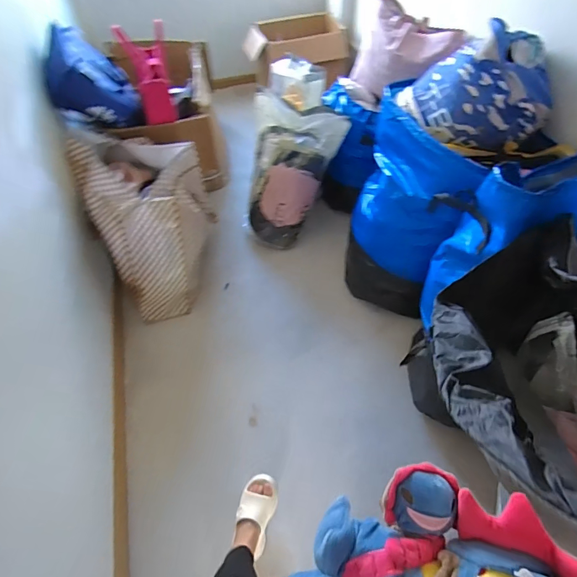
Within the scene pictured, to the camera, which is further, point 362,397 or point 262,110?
point 262,110

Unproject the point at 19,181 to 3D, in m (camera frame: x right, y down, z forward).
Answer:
(-0.757, -0.302, 1.083)

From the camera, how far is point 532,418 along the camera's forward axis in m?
0.756

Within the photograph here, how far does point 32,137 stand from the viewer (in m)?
1.172

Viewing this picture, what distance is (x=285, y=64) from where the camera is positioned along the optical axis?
1.780 meters

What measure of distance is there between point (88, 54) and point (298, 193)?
100.7cm

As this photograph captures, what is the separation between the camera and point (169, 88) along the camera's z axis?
175.4 cm

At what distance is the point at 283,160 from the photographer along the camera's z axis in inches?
63.91

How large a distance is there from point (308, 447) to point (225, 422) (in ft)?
1.037

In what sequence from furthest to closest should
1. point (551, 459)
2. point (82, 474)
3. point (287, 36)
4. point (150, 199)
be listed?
point (287, 36) → point (150, 199) → point (82, 474) → point (551, 459)

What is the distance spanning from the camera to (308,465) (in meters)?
1.389

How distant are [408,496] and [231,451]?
1213 millimetres

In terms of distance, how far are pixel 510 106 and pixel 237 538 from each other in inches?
58.40

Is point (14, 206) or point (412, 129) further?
point (412, 129)

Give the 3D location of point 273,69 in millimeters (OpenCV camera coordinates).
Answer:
(-69, -999, 1757)

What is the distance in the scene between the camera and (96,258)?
5.256ft

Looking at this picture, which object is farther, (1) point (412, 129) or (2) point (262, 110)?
(2) point (262, 110)

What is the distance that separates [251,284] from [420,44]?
1225 millimetres

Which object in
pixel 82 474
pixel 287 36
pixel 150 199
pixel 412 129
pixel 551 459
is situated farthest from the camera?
pixel 287 36

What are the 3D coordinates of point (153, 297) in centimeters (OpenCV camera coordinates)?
(-55.0, 3.7, 157.7)

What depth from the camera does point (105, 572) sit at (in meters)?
1.127

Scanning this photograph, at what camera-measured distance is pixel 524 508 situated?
0.924 feet

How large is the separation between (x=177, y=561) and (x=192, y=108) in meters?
1.789
